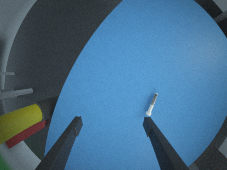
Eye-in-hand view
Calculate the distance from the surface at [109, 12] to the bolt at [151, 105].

approximately 151 centimeters

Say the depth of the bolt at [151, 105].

approximately 21 centimeters

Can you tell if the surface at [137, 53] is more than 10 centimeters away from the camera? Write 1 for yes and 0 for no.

1

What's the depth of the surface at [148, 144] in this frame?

approximately 24 centimeters

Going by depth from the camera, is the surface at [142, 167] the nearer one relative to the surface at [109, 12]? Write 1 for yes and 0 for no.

1

